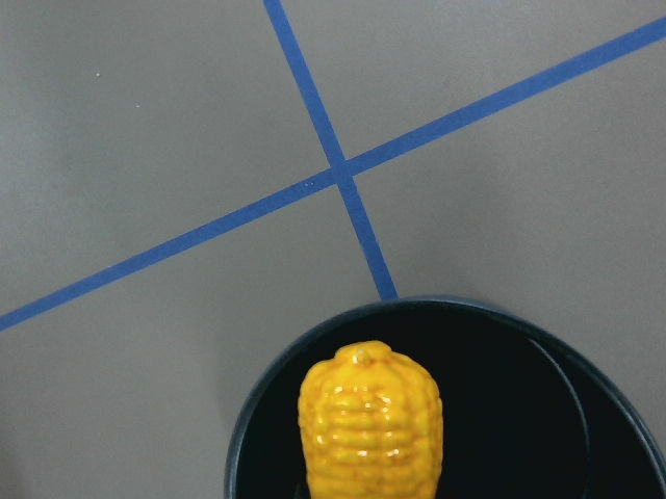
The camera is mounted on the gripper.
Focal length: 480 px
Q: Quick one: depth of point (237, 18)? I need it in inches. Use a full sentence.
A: Point (237, 18) is at a depth of 12.0 inches.
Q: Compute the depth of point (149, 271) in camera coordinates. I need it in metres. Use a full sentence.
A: Looking through the camera, point (149, 271) is about 0.319 metres away.
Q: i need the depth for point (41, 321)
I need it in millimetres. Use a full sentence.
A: Looking through the camera, point (41, 321) is about 341 millimetres away.
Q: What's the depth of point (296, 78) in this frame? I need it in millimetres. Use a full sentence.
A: Seen from the camera, point (296, 78) lies at a depth of 294 millimetres.
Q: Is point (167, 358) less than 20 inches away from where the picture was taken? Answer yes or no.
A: Yes.
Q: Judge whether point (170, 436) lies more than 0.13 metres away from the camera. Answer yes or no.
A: Yes.
